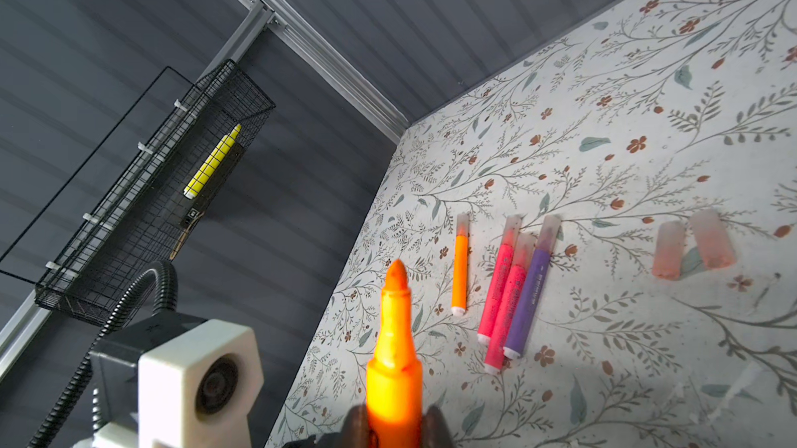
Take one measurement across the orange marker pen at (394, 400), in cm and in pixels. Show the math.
True size ≈ 1.3 cm
Endpoints: (366, 400), (421, 401)
Size in pixels = √((421 − 366)² + (401 − 400)²) = 55 px
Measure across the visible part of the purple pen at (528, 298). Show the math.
True size ≈ 13.6 cm
Endpoints: (510, 358), (554, 216)
Size in pixels = √((554 − 510)² + (358 − 216)²) = 149 px
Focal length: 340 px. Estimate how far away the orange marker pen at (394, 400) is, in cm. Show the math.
Depth = focal length × true size ÷ size in pixels = 340 × 1.3 ÷ 55 = 8.0 cm
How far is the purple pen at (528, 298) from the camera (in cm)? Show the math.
Depth = focal length × true size ÷ size in pixels = 340 × 13.6 ÷ 149 = 31.0 cm
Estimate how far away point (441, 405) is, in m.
0.334
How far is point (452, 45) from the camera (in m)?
0.626
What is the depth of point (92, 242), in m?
0.496
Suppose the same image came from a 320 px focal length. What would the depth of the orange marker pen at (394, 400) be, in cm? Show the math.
Depth = focal length × true size ÷ size in pixels = 320 × 1.3 ÷ 55 = 7.6 cm
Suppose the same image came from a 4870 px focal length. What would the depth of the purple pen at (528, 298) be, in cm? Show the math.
Depth = focal length × true size ÷ size in pixels = 4870 × 13.6 ÷ 149 = 444.5 cm
